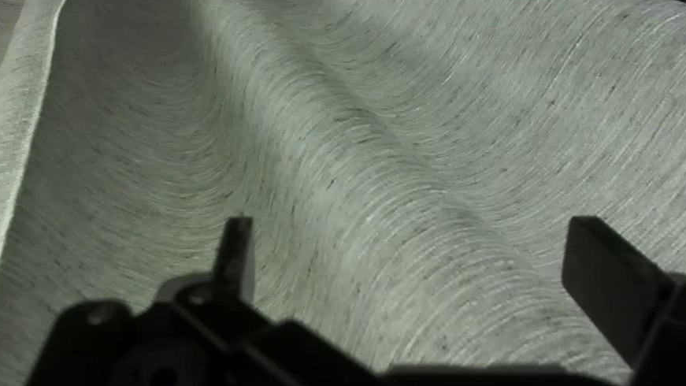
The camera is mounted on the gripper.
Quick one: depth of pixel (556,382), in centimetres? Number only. 9.8
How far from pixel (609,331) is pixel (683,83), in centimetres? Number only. 24.2
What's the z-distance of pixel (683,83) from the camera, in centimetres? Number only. 33.1
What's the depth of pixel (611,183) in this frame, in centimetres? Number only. 34.1
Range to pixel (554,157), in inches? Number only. 14.8
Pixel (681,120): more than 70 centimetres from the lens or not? No.
